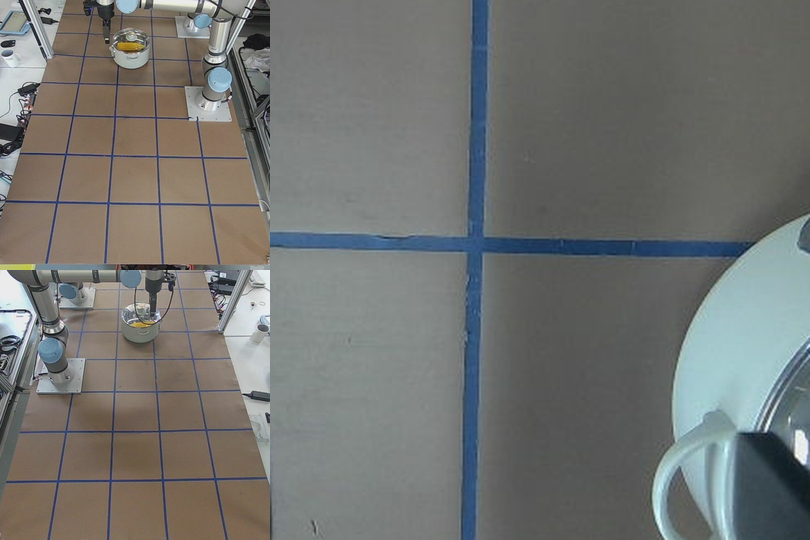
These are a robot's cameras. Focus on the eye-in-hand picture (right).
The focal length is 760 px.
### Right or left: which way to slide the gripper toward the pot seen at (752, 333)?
Hmm, right.

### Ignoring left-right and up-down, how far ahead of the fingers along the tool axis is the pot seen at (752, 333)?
Estimated 8.2 inches.

